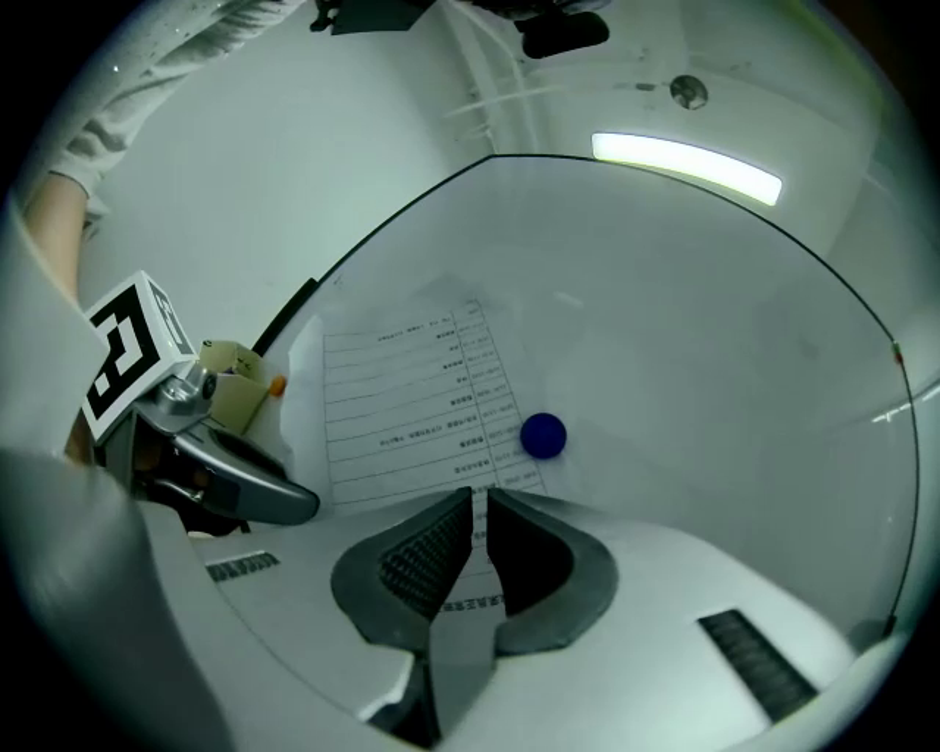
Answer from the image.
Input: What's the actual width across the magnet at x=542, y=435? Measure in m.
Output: 0.028 metres.
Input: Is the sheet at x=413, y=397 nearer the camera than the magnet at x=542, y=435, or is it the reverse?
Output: The magnet.
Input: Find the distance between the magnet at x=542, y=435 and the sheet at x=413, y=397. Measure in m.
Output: 0.102 metres.
